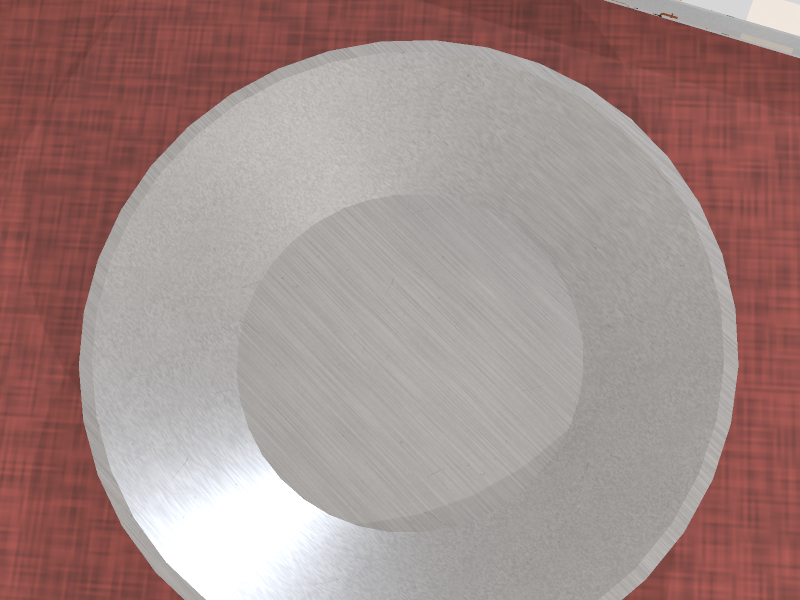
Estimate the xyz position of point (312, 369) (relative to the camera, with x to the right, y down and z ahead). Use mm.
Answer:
(-20, 16, 298)

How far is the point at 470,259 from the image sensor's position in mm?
303

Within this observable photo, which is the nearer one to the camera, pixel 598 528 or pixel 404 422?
pixel 598 528

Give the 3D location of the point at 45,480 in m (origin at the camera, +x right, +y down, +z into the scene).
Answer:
(-0.083, 0.042, 0.301)

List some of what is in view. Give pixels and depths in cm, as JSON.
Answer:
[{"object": "plate", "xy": [409, 339], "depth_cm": 29.8}]

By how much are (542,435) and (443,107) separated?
8.0 cm

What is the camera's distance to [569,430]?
28.9cm

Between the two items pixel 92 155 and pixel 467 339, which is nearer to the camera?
pixel 467 339

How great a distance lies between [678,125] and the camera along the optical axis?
0.312 metres

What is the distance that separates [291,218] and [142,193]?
3.6cm

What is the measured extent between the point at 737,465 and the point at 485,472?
0.185ft

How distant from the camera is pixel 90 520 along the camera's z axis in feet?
0.975

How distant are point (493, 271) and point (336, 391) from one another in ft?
0.152

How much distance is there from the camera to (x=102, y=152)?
1.061ft

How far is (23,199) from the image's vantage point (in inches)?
12.66

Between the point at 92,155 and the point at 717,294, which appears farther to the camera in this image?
the point at 92,155

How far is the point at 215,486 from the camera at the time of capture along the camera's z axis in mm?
286

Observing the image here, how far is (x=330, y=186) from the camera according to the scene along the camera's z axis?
308mm
